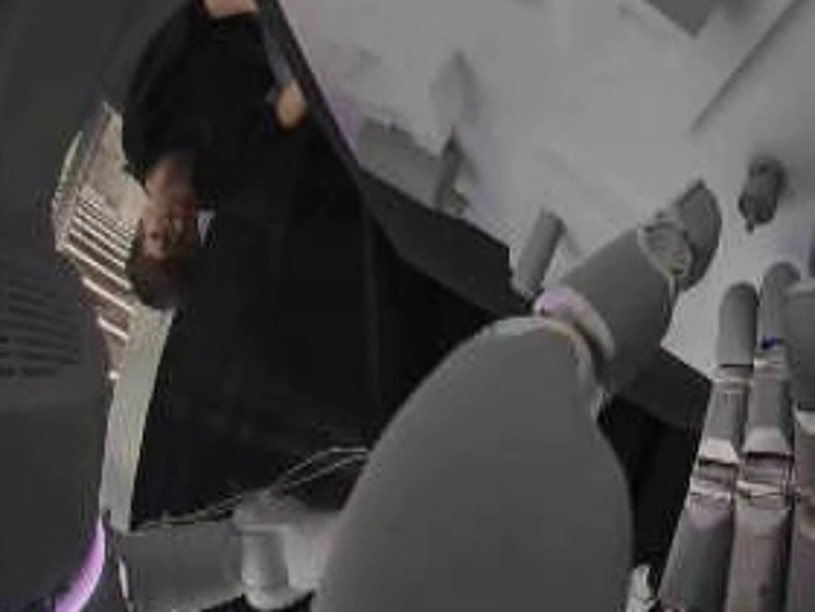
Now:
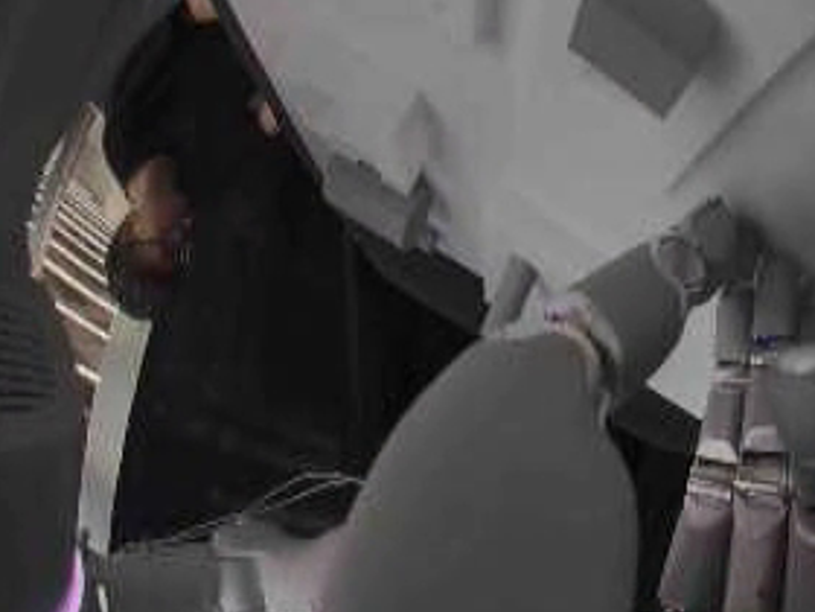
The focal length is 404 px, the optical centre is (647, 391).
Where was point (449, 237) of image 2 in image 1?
[476, 204]
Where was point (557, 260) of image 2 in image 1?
[585, 215]
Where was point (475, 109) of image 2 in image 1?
[511, 62]
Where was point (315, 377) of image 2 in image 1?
[334, 368]
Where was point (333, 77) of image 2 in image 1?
[371, 38]
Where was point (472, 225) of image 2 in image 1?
[500, 189]
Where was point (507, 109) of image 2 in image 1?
[543, 59]
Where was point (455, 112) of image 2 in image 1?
[491, 66]
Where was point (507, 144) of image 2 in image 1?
[541, 95]
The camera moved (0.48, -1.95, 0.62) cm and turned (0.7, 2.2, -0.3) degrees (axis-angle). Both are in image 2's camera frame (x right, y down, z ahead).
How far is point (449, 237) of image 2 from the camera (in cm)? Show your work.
In image 1: (476, 204)
Lens distortion: too large to triangulate
Depth by eye ≈ 24.8 cm
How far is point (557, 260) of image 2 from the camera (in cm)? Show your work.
In image 1: (585, 215)
Lens distortion: too large to triangulate
Depth by eye ≈ 18.7 cm
